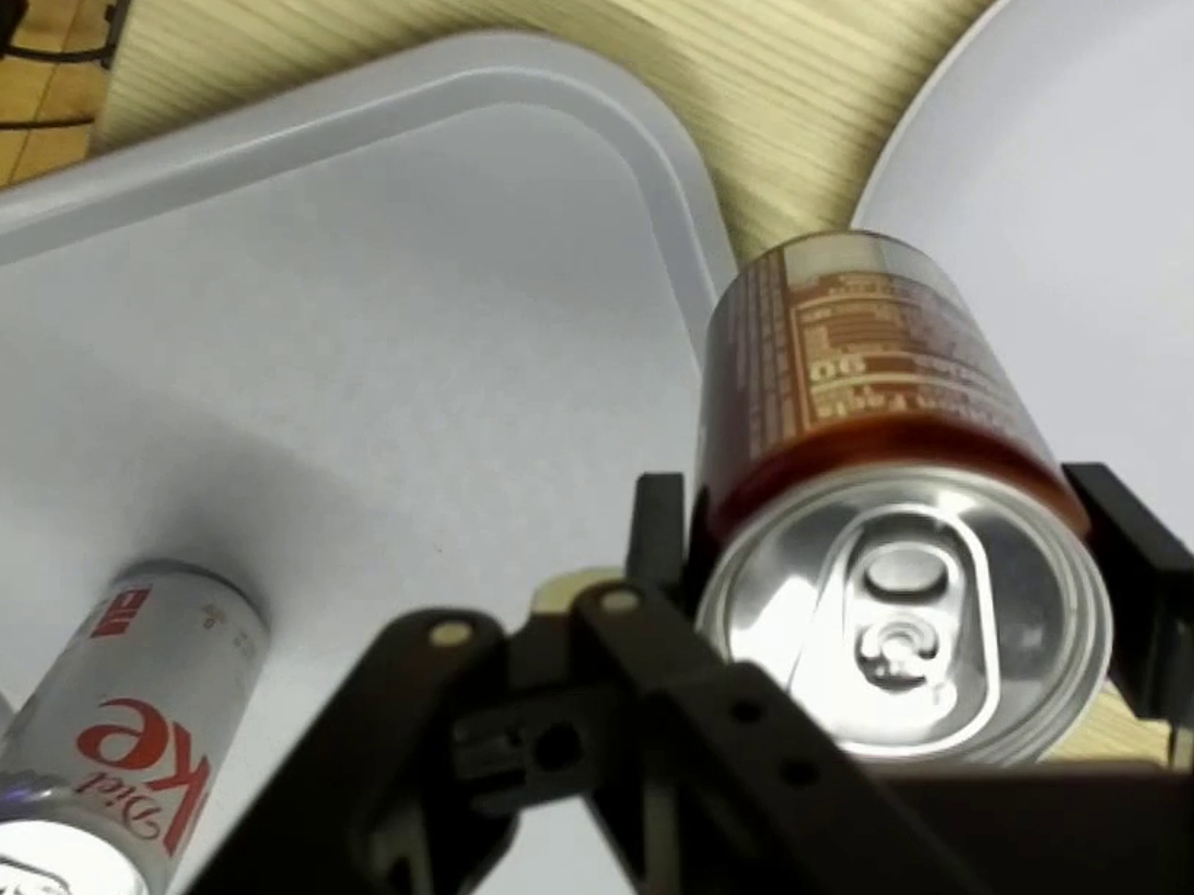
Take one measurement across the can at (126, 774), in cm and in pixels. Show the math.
Physical span ~ 5.5 cm
Edge pixels: (16, 717), (201, 813)
Span in the image = sqrt((201 - 16)**2 + (813 - 717)**2) = 208 px
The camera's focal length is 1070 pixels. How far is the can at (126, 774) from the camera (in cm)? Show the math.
Distance from the camera = focal length * physical span / span in the image = 1070 * 5.5 / 208 = 28.3 cm
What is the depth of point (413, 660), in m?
0.11
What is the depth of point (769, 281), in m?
0.19
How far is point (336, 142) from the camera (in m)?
0.28
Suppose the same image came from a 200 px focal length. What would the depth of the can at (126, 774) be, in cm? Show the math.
Distance from the camera = focal length * physical span / span in the image = 200 * 5.5 / 208 = 5.3 cm
